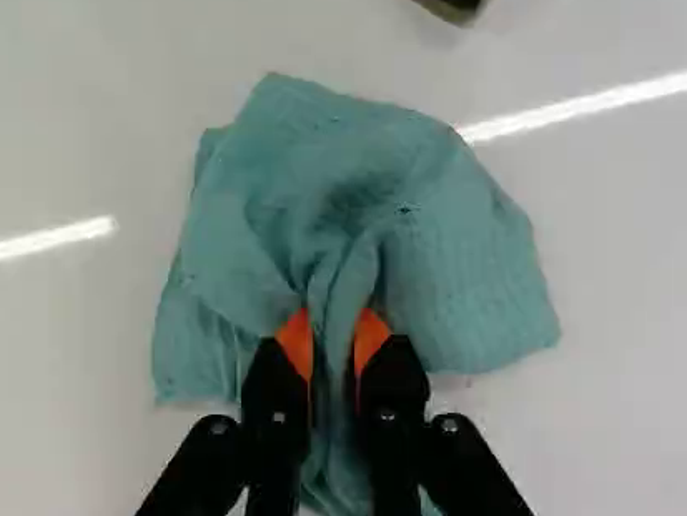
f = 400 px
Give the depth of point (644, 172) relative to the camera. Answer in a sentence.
From where the picture was taken, point (644, 172) is about 9.4 inches away.

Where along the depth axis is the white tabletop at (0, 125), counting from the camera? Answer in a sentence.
Seen from the camera, the white tabletop at (0, 125) lies at a depth of 9.1 inches.

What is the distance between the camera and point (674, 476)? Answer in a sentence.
Relative to the camera, point (674, 476) sits at a depth of 8.3 inches.

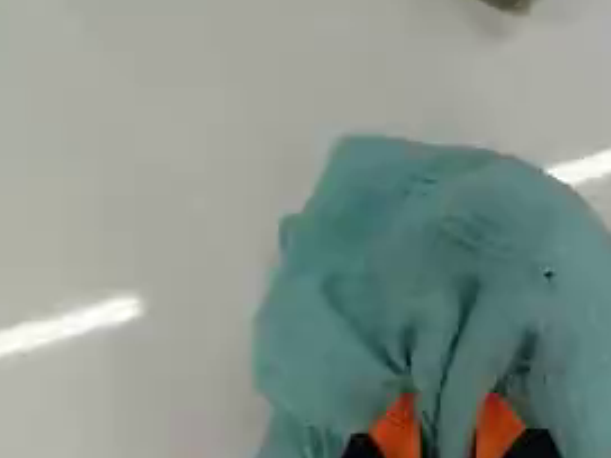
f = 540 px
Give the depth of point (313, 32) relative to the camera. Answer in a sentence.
From where the picture was taken, point (313, 32) is about 12.2 inches away.

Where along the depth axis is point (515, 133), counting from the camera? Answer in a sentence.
Seen from the camera, point (515, 133) lies at a depth of 10.4 inches.

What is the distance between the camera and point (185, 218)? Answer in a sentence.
Relative to the camera, point (185, 218) sits at a depth of 11.3 inches.

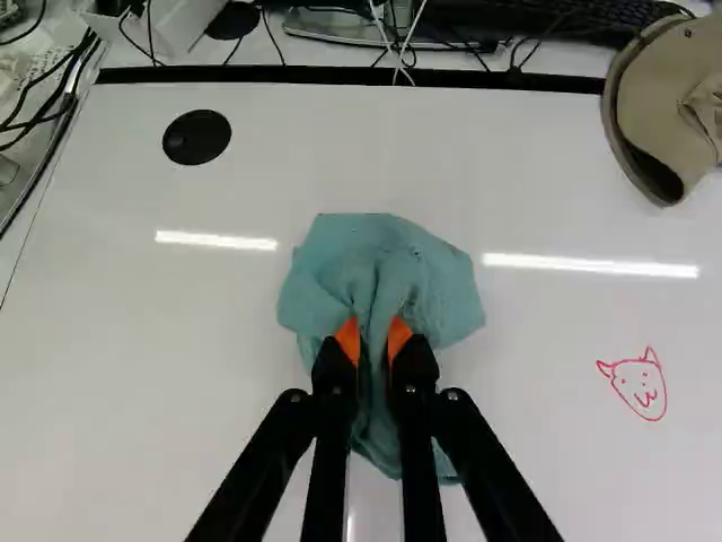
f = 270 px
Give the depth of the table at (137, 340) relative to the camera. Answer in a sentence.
From where the picture was taken, the table at (137, 340) is about 10.9 inches away.

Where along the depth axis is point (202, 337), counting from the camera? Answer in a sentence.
Seen from the camera, point (202, 337) lies at a depth of 11.0 inches.

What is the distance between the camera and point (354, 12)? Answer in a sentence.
Relative to the camera, point (354, 12) sits at a depth of 15.0 inches.

